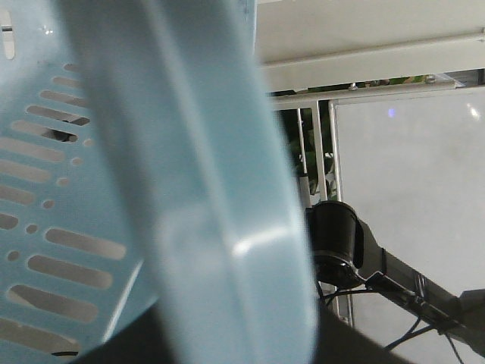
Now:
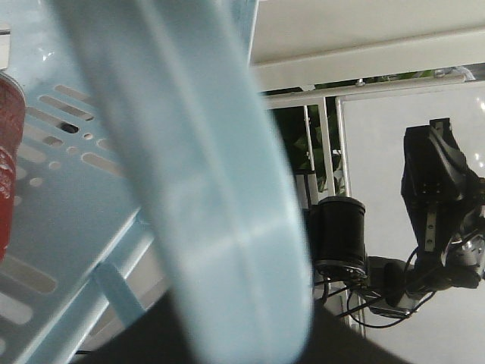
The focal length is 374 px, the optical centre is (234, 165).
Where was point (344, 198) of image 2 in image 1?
[336, 202]
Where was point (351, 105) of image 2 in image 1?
[344, 108]
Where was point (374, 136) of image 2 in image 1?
[366, 139]
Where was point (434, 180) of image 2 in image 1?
moved
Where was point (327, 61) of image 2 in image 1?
[321, 64]
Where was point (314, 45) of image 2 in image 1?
[309, 48]
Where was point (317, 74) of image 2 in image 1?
[311, 78]
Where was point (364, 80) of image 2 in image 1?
[356, 84]
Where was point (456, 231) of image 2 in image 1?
moved
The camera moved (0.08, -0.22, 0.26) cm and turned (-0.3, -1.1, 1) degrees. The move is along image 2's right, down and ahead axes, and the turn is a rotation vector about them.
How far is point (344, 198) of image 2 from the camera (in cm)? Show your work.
In image 1: (336, 202)
Lens distortion: small
With the camera's turn undone = (336, 202) rotated by (0.3, 1.1, -1) degrees = (344, 198)
Shift in x = 344 − 344 = 0 px, too small to triangulate
Estimated depth ≈ 46.7 cm
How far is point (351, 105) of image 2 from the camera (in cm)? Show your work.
In image 1: (344, 108)
Lens distortion: small
With the camera's turn undone = (344, 108) rotated by (0.3, 1.1, -1) degrees = (351, 104)
Shift in y = 104 − 105 = -1 px, too small to triangulate
Estimated depth ≈ 99.5 cm
